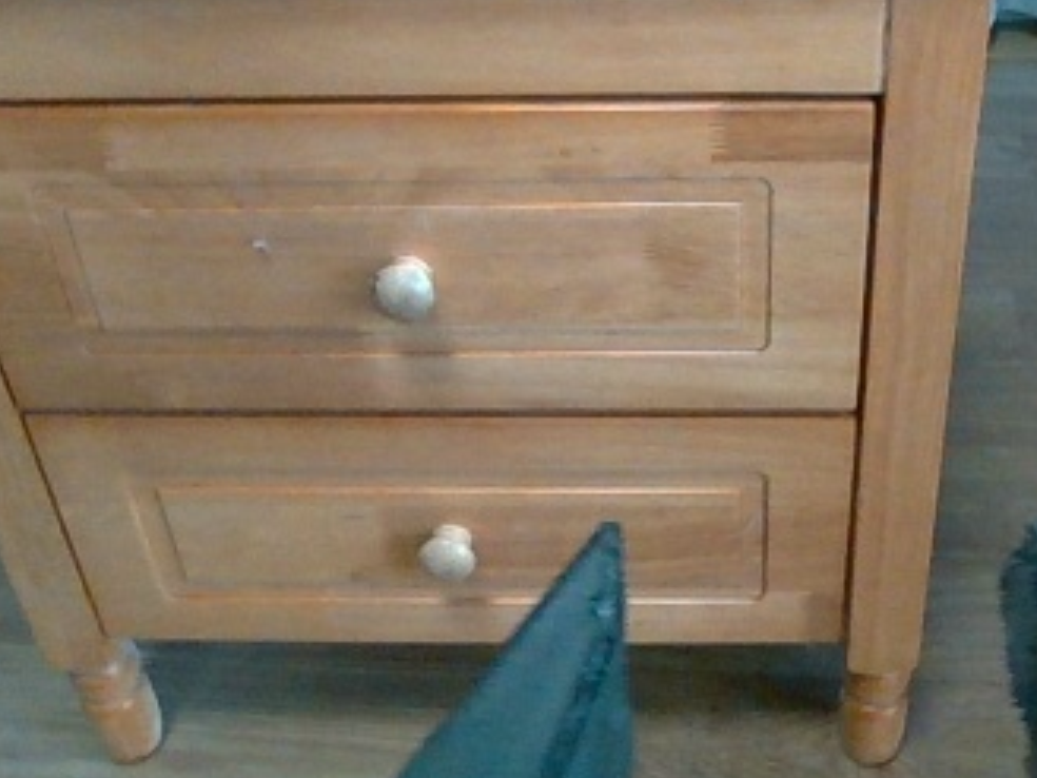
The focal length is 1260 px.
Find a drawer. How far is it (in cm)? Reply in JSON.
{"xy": [219, 526], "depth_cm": 59.0}
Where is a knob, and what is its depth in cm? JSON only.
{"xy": [450, 548], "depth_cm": 57.4}
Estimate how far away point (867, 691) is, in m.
0.652
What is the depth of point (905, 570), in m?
0.596
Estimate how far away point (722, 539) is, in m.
0.587
